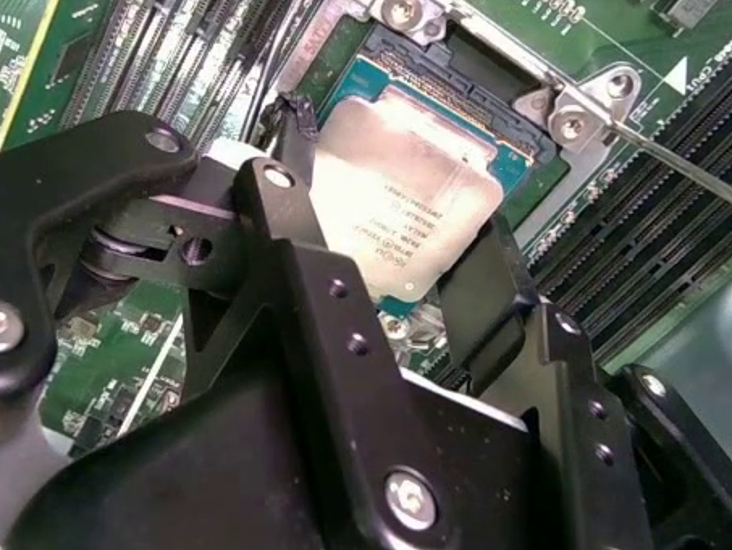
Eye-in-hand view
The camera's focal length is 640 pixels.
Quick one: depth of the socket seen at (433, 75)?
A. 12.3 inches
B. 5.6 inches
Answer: B
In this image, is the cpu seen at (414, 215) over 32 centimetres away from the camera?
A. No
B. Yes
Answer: A
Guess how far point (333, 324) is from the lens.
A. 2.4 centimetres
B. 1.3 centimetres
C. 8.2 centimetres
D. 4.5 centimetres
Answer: C
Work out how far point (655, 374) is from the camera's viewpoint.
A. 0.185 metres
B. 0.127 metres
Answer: B
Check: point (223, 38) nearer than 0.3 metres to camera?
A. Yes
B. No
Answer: A
